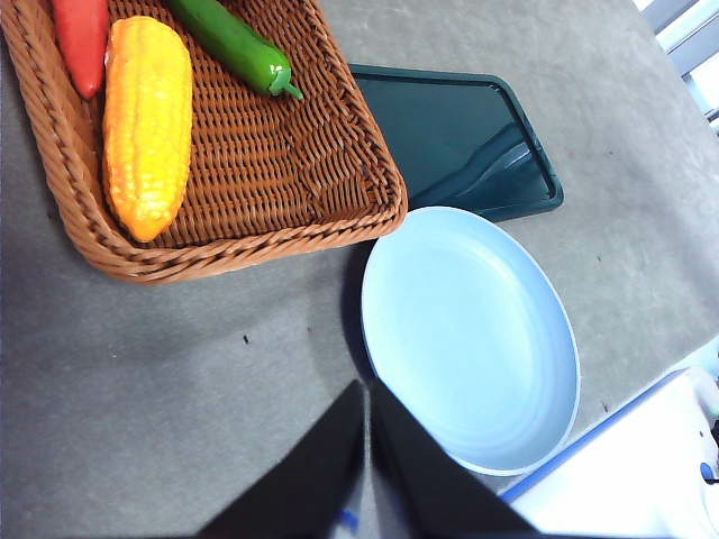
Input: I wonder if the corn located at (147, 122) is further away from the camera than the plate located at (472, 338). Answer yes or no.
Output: no
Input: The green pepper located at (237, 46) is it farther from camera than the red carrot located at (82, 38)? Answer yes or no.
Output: yes
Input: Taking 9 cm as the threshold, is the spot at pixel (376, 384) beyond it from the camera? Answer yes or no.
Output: yes
